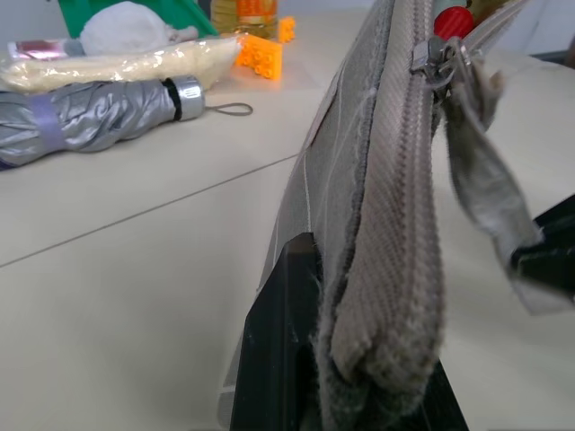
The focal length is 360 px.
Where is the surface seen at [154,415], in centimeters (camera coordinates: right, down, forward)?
(-5.2, 7.8, 13.8)

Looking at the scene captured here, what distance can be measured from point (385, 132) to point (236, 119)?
29.6cm

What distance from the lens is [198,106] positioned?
322 mm

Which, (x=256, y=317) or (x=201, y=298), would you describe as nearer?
(x=256, y=317)

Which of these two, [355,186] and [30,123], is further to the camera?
[30,123]

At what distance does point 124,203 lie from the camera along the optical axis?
23.8 cm

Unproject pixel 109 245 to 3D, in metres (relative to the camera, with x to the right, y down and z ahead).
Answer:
(-0.105, 0.017, 0.209)

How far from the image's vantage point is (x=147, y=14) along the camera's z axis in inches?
13.64

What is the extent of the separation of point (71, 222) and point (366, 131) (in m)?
0.213

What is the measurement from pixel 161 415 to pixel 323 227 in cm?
11.1

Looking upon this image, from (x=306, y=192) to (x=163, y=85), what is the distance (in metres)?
0.238

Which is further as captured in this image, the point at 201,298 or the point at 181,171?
the point at 181,171

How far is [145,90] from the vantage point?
0.293 m

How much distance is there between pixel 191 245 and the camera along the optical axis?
212mm

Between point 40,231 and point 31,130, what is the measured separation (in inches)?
3.32

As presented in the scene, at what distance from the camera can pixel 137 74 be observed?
0.299m

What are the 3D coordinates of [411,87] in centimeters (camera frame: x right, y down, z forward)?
(2.4, -2.5, 6.9)

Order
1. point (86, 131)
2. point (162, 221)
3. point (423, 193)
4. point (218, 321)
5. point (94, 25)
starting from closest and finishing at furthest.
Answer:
point (423, 193) < point (218, 321) < point (162, 221) < point (86, 131) < point (94, 25)

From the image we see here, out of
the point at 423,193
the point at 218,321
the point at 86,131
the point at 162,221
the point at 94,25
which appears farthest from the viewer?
the point at 94,25

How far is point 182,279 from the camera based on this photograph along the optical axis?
19.1 cm

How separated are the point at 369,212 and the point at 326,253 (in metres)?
0.015

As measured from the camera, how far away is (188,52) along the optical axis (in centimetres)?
31.9

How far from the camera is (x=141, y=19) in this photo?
0.342m
